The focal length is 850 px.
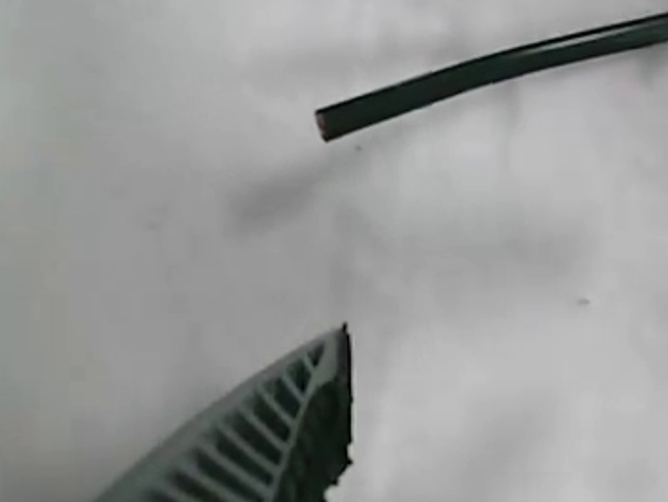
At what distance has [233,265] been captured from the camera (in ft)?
0.553

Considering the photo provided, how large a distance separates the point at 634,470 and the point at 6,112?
14.1cm

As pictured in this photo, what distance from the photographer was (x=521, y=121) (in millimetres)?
153

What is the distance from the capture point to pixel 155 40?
17.1 cm

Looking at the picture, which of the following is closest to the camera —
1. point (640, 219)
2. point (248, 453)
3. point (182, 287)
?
point (248, 453)

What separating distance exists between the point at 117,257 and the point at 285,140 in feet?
0.137

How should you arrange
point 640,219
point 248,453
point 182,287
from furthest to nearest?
point 182,287 > point 640,219 > point 248,453

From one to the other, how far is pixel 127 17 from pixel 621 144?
0.099 m

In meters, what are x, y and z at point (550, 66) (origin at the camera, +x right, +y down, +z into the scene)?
(0.039, -0.033, 0.151)

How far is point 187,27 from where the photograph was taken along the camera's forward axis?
6.65 inches

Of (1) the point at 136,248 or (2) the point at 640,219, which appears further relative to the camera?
(1) the point at 136,248

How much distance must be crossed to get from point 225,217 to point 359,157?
0.029 m

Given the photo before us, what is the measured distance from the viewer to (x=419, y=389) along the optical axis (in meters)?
0.160

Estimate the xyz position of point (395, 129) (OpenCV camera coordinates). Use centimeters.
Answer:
(1.2, -2.3, 15.9)

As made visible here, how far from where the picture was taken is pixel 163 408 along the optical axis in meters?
0.174

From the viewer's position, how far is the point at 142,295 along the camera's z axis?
0.570ft

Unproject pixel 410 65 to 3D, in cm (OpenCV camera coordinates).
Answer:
(1.4, -3.5, 15.8)

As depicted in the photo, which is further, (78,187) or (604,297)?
(78,187)

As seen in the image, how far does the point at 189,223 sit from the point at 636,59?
0.090 meters

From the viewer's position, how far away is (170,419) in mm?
174

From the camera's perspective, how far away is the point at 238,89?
16.7 cm

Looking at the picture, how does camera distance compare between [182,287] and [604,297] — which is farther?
[182,287]
